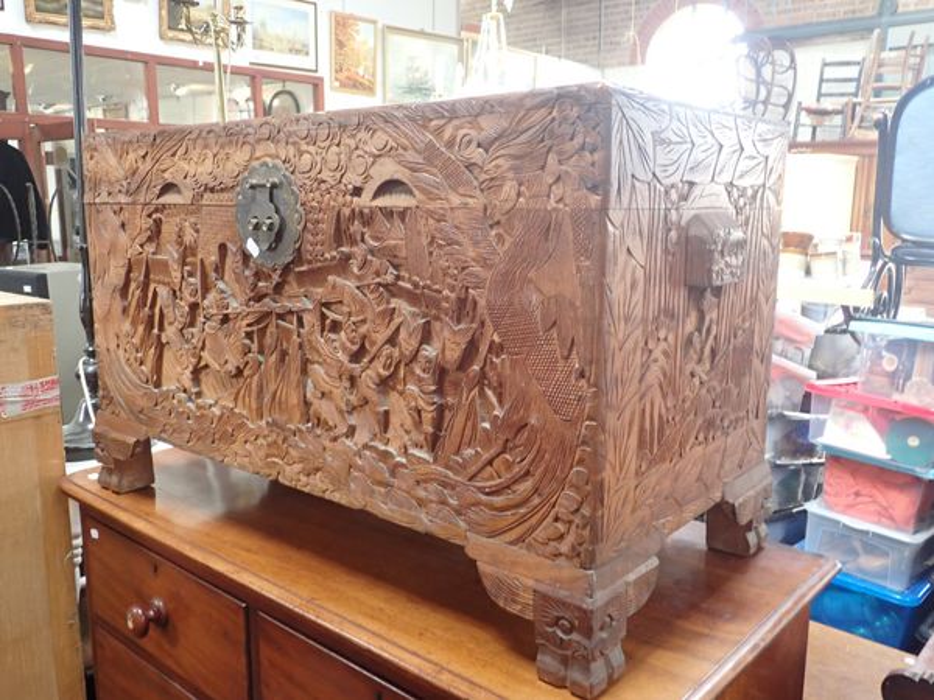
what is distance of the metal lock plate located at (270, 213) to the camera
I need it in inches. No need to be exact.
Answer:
Approx. 66 inches.
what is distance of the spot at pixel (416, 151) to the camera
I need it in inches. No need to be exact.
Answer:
Approx. 60 inches.
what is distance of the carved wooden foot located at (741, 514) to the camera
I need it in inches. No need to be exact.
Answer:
Approx. 67 inches.
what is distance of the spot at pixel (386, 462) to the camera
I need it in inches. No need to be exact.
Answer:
Approx. 63 inches.
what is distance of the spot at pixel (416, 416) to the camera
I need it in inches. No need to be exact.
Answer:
Approx. 62 inches.
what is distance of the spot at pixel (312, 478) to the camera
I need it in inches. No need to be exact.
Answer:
Approx. 67 inches.
